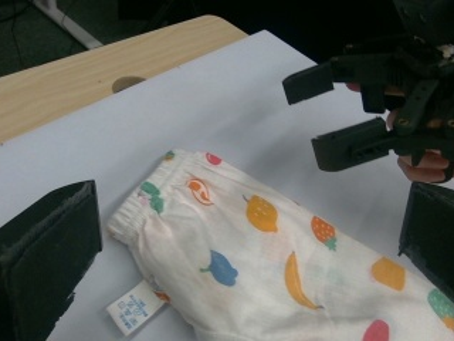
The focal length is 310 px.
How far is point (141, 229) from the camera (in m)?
0.198
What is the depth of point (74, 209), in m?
0.073
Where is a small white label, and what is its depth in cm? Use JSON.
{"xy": [135, 311], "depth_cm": 18.9}
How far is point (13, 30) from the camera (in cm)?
130.9
